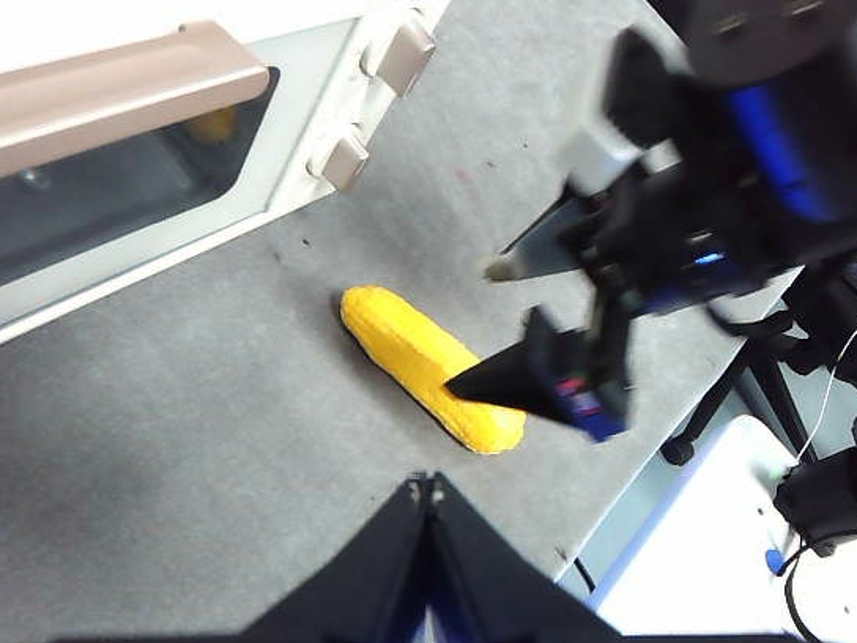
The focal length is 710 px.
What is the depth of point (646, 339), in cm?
56.2
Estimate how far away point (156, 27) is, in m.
0.214
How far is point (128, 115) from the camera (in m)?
0.197
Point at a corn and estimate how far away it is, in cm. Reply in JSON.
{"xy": [424, 366], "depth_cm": 41.0}
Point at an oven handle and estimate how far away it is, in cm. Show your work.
Location: (68, 109)
Edges: (65, 60), (94, 146)
Apparent span = √((94 - 65)² + (146 - 60)²) = 91 px
Actual span ≈ 2.5 cm
Distance from the camera = focal length × actual span / apparent span = 710 × 2.5 / 91 = 19.5 cm
